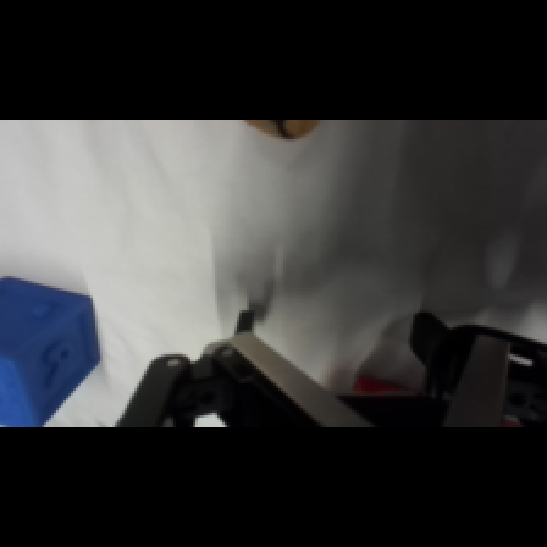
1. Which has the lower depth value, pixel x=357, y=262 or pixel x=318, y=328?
pixel x=357, y=262
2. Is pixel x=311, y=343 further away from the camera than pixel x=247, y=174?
yes
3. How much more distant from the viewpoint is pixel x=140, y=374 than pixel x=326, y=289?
approximately 5.2 cm
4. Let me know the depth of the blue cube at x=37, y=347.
approximately 14.0 cm
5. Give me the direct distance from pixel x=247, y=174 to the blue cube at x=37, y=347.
approximately 12.8 cm
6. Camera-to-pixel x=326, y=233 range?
approximately 12.8 cm
